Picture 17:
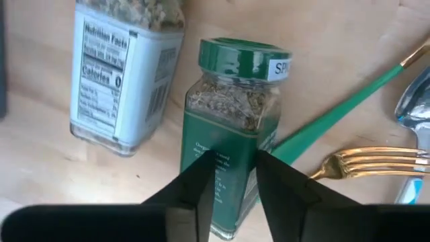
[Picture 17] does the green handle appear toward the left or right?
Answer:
right
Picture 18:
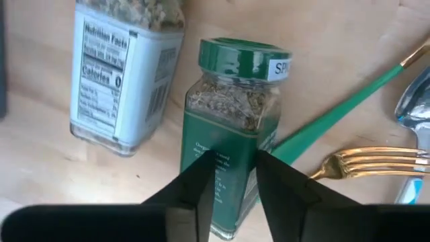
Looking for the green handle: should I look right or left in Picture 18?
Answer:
right
